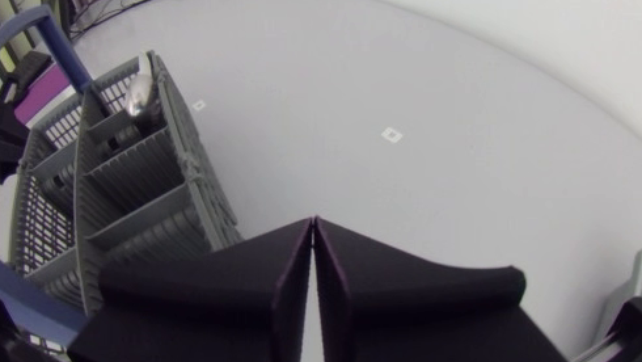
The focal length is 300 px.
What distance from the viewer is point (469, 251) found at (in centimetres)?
21.5

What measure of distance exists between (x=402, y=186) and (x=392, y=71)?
6.63 inches

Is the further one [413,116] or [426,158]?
[413,116]

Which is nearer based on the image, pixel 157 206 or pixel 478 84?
pixel 157 206

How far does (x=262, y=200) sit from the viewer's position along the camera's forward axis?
0.260 metres

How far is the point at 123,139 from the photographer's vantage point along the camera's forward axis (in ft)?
0.639

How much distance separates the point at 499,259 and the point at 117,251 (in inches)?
10.60

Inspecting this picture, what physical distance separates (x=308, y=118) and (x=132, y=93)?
0.597 feet

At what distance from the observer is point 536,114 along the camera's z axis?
286 mm

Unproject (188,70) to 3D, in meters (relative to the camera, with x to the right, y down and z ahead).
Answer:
(-0.203, -0.164, 0.397)

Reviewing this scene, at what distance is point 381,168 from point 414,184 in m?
0.034

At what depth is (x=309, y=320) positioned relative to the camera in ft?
0.652

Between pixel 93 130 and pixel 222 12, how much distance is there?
18.01 inches

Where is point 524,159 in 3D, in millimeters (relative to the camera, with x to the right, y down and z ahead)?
(209, -16, 255)

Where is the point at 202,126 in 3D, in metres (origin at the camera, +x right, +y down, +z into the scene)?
(-0.137, -0.061, 0.321)

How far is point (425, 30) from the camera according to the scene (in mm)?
402

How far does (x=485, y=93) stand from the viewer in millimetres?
311

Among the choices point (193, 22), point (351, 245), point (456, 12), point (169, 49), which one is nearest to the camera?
point (351, 245)

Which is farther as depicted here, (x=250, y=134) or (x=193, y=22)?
(x=193, y=22)

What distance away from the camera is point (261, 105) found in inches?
13.04

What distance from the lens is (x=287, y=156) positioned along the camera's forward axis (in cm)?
28.5

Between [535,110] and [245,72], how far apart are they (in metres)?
0.382

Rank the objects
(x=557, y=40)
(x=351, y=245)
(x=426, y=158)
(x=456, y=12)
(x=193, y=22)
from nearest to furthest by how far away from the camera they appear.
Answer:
1. (x=351, y=245)
2. (x=426, y=158)
3. (x=557, y=40)
4. (x=456, y=12)
5. (x=193, y=22)
